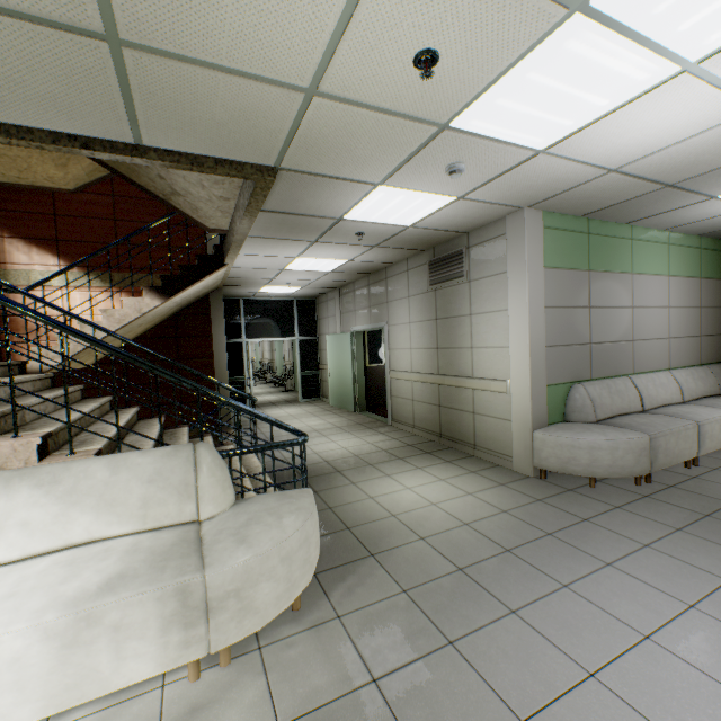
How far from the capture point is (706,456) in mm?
4887

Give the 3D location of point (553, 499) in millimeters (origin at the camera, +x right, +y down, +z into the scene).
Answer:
(2060, 1483, 3844)

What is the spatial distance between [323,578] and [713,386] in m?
6.96

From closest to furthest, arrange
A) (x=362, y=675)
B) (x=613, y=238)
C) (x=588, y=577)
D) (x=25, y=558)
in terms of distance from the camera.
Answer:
(x=362, y=675) < (x=25, y=558) < (x=588, y=577) < (x=613, y=238)

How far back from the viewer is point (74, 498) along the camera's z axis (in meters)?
2.18

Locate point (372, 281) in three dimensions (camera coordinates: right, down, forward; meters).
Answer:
(0.26, -1.77, 8.04)

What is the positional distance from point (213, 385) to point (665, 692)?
8413 millimetres

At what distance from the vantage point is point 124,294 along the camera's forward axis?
770cm

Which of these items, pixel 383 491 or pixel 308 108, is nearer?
pixel 308 108

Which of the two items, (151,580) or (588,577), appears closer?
(151,580)

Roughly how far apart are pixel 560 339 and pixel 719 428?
2.38 m

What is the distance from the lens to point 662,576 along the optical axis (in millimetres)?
2570

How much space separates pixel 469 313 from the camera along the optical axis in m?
5.34

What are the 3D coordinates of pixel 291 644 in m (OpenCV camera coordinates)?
(-0.41, 1.68, 2.13)

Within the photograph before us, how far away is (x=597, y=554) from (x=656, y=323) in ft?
14.6

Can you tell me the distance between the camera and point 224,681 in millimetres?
1922

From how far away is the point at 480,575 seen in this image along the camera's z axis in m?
2.68

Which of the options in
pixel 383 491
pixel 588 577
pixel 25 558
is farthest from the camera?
pixel 383 491

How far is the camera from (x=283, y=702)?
179 centimetres

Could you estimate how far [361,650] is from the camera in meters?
2.07

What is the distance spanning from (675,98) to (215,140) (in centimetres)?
317

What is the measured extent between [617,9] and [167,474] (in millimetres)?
3576

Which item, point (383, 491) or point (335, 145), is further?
point (383, 491)
